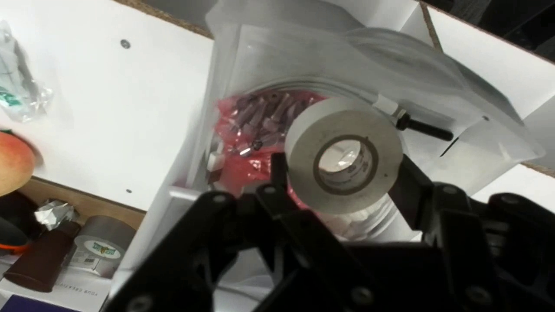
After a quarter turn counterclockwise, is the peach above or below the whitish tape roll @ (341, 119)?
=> Below.
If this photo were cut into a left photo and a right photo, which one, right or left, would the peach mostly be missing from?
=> Right.
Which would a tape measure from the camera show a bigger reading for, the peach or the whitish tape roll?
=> The peach.
